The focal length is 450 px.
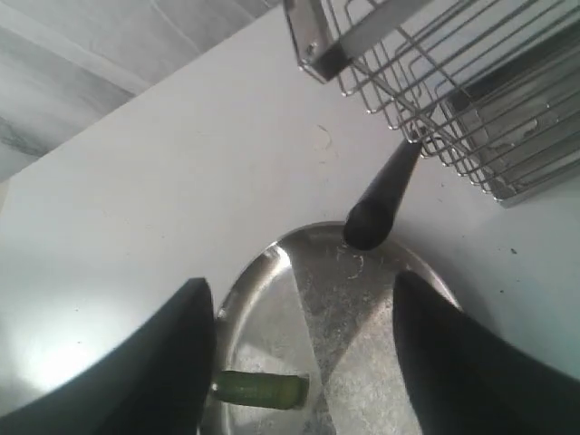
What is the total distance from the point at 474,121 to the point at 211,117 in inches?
14.36

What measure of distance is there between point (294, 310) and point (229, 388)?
0.277 ft

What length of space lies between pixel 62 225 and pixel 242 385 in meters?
0.541

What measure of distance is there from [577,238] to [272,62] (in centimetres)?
40.3

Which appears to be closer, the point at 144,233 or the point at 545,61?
the point at 545,61

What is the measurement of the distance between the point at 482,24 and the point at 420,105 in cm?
8.3

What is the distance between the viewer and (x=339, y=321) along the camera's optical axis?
1.200 feet

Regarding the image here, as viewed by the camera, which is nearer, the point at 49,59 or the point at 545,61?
the point at 545,61

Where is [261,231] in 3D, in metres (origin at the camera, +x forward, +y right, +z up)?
(0.467, -0.029, -0.036)

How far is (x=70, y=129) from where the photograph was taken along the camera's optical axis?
1005mm

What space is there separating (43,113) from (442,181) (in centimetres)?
88.5

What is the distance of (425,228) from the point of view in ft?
1.154

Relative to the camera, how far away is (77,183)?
806 millimetres

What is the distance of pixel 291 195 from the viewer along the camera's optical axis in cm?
45.9

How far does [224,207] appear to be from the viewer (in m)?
0.522

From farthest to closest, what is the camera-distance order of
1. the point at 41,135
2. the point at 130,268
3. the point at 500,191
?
the point at 41,135 → the point at 130,268 → the point at 500,191

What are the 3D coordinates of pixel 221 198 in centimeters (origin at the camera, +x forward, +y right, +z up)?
(53.1, -8.0, -0.1)

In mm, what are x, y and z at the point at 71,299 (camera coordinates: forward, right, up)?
(661, -320, -150)

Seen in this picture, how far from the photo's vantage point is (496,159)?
32.8 cm

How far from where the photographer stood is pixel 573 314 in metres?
0.270

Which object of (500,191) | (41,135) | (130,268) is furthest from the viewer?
(41,135)

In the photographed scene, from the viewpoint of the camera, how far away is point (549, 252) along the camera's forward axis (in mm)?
290

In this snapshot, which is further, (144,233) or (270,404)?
(144,233)
